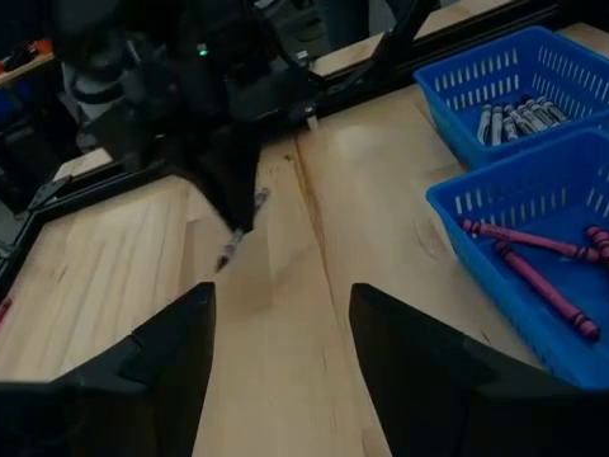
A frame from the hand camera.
What's the distance from the claw tips to the maroon crayon at x=570, y=311?
8.4 inches

Along the gripper's pointing direction, how far is the fingertip plane from the blue tray at x=572, y=184?
7.0 inches

teleop check: sideways distance from claw to the blue tray at x=572, y=184?
Right 8.3 inches

